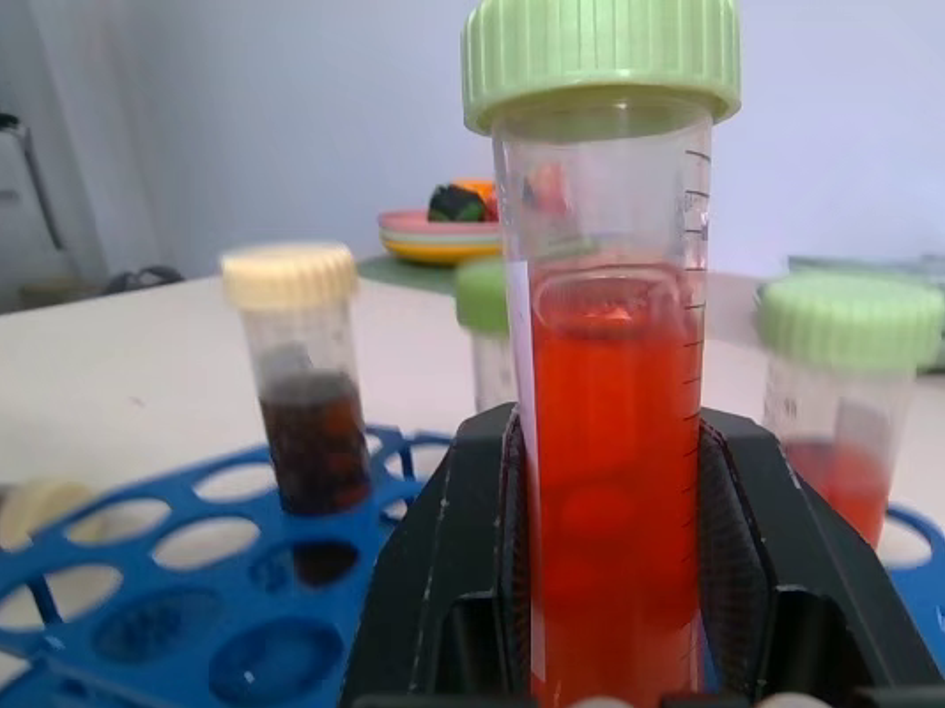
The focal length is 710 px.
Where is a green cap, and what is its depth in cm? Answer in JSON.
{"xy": [526, 48], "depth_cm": 7.1}
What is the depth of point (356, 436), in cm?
21.0
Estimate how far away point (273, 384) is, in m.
0.195
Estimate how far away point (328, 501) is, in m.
0.205
